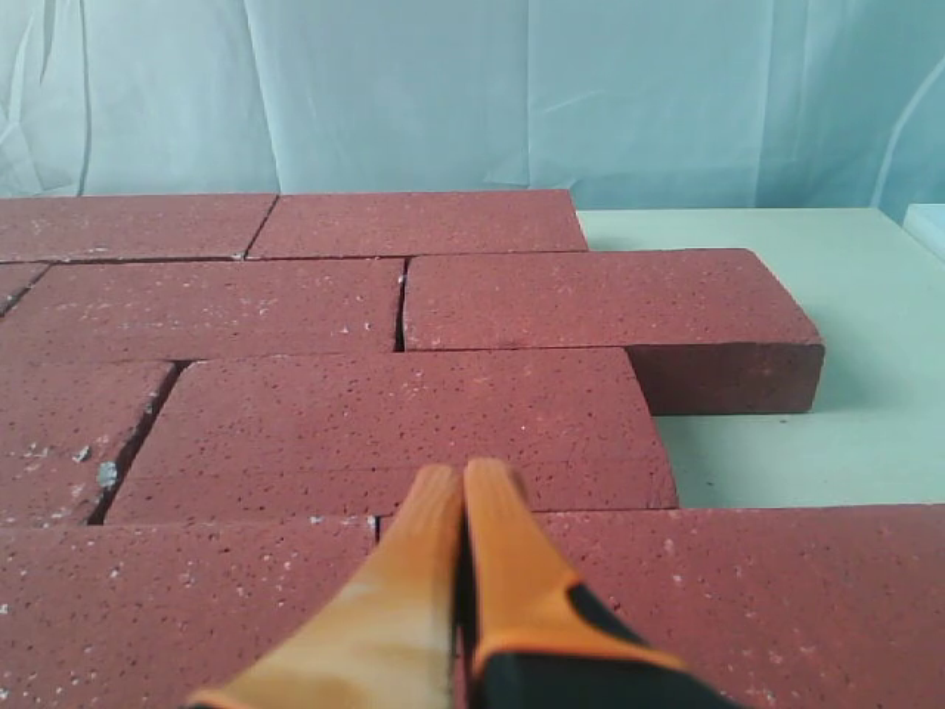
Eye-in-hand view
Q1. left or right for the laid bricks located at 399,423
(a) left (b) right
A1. a

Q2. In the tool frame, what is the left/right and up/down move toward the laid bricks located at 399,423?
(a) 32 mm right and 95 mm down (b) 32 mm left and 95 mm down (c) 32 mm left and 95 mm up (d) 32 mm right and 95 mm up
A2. b

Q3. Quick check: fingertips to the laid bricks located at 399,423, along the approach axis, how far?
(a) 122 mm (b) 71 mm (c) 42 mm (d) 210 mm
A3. d

